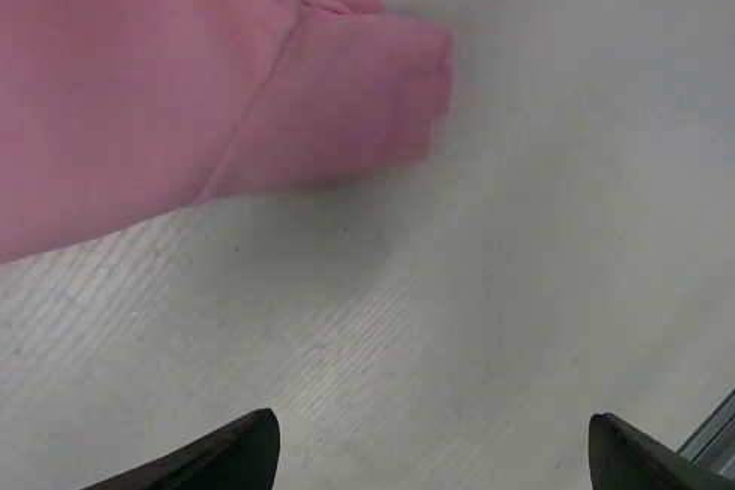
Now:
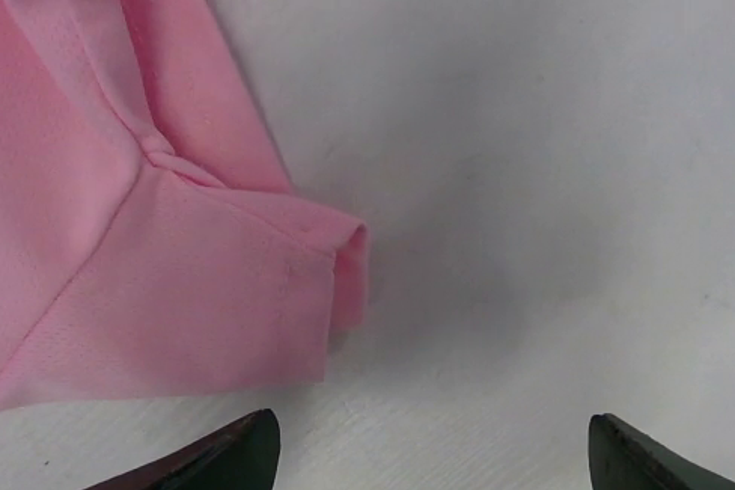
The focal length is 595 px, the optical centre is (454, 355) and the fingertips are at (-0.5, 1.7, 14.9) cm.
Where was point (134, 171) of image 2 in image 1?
[296, 11]
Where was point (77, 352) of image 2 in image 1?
[265, 147]
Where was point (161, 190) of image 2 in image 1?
[312, 22]
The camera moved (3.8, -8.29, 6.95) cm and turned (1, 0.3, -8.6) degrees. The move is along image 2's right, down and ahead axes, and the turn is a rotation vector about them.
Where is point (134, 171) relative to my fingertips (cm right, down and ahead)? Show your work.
Same point in image 1: (296, 11)
Lens distortion: small
Without the rotation = (296, 11) rotated by (-1, -0.3, 8.6) degrees = (346, 5)
Parallax in x = 346 - 134 = 212 px
Pixels from centre = 346 - 454 = -108 px
Depth = (focal length * move right - pixels from centre * move ahead) / parallax = (595 * 3.8 - (-108) * 6.95) / 212 = (2261 - (-750.6)) / 212 = 3011.6 / 212 = 14.2 cm
Right of the camera = (x - centre x) * depth / focal length = (134 - 454) * 14.2 / 595 = -7.6 cm
Down from the camera = (y - centre y) * depth / focal length = (171 - 355) * 14.2 / 595 = -4.4 cm
From the fingertips = (right, down, depth) - fingertips = (-7.6, -4.4, 14.2) - (-0.5, 1.7, 14.9) = (-7.1, -6.1, -0.7) cm
If I closed now, would that point be between the fingertips? no
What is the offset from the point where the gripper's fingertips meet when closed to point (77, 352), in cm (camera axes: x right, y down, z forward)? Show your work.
Same point in image 1: (265, 147)
Lens distortion: small
Without the rotation = (265, 147) rotated by (-1, -0.3, 8.6) degrees = (295, 132)
Parallax in y = 132 - 352 = -220 px
Pixels from centre = 132 - 355 = -223 px
Depth = (focal length * move down - pixels from centre * move ahead) / parallax = (595 * (-8.29) - (-223) * 6.95) / (-220) = (-4932.55 - (-1549.85)) / (-220) = -3382.7 / (-220) = 15.4 cm
Right of the camera = (x - centre x) * depth / focal length = (77 - 454) * 15.4 / 595 = -9.8 cm
Down from the camera = (y - centre y) * depth / focal length = (352 - 355) * 15.4 / 595 = -0.1 cm
From the fingertips = (right, down, depth) - fingertips = (-9.8, -0.1, 15.4) - (-0.5, 1.7, 14.9) = (-9.3, -1.8, 0.5) cm
If I closed now, would that point be between the fingertips? no
